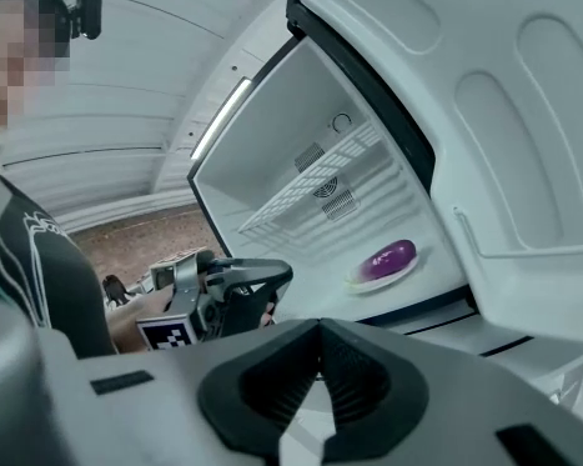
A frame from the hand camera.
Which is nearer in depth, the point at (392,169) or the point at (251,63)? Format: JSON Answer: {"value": "point at (392,169)"}
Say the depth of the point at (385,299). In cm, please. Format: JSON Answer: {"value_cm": 27.9}
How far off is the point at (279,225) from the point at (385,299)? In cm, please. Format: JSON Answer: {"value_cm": 36.0}
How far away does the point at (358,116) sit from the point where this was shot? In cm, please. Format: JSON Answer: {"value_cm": 37.3}
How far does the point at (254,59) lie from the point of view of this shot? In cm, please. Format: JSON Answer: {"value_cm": 162.4}
